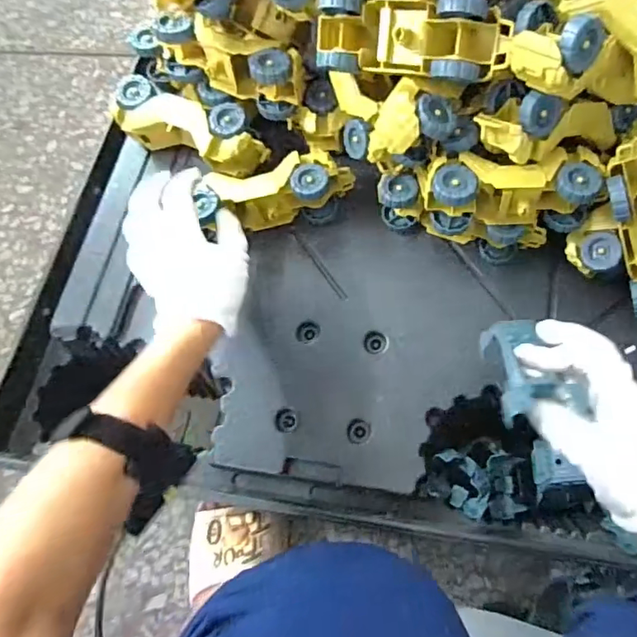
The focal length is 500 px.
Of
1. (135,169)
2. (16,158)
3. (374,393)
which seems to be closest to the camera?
(374,393)

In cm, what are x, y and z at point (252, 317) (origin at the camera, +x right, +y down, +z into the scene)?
(-6.1, -0.4, 54.7)

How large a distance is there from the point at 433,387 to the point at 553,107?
0.280 metres

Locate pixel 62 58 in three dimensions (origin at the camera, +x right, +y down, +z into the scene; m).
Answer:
(-0.391, -0.418, 0.879)

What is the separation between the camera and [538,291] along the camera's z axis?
498 mm

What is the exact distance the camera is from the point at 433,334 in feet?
1.658

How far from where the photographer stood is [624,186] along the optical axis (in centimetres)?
37.9

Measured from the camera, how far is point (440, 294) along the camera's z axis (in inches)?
20.26

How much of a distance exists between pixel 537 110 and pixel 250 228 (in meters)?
0.318

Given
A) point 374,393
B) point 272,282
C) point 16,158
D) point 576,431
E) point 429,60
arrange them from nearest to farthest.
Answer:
point 576,431
point 429,60
point 374,393
point 272,282
point 16,158

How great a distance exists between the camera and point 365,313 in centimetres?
52.7

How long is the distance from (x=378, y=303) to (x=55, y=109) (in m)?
0.637

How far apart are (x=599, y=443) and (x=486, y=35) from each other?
33.7 cm

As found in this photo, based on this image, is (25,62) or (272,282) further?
(25,62)

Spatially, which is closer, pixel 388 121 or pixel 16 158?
pixel 388 121

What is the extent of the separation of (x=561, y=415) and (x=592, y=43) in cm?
27.6

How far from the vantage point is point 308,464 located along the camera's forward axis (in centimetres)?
50.0

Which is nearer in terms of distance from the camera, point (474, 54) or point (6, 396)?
point (474, 54)

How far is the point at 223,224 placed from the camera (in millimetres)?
482

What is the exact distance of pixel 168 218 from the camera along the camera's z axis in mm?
461

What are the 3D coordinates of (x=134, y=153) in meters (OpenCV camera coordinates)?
(-0.203, -0.194, 0.632)

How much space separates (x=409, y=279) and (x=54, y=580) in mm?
367

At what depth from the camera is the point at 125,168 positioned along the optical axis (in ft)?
2.057
